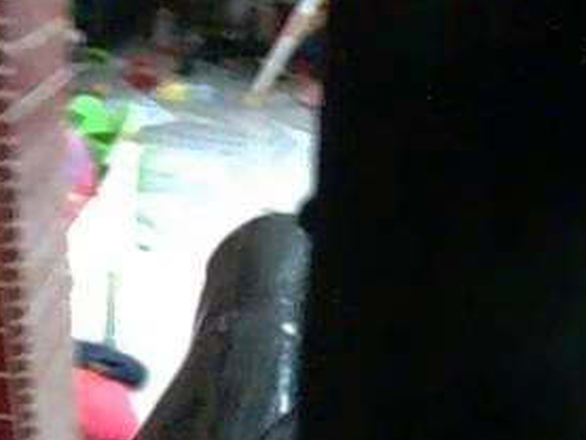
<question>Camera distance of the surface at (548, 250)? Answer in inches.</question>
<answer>~2 in</answer>
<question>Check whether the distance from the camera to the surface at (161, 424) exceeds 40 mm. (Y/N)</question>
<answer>Y</answer>
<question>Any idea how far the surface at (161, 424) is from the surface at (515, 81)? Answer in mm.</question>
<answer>~42 mm</answer>
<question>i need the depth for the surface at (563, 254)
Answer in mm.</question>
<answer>~51 mm</answer>
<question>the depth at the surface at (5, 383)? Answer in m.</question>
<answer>~0.77 m</answer>
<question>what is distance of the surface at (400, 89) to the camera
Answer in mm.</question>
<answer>~50 mm</answer>
